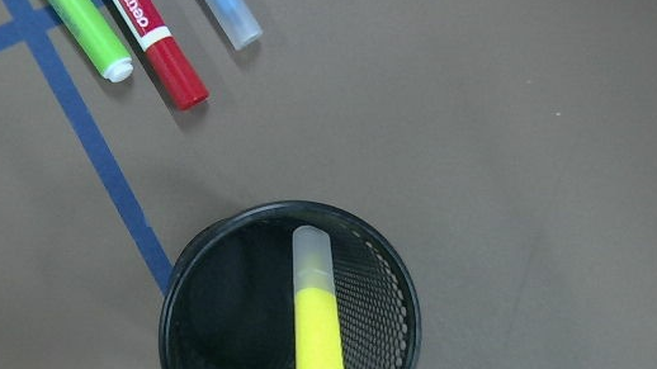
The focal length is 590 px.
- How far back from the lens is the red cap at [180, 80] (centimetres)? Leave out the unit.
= 27.0
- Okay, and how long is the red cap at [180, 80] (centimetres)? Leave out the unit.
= 3.2
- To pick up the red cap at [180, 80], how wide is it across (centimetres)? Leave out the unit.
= 1.5
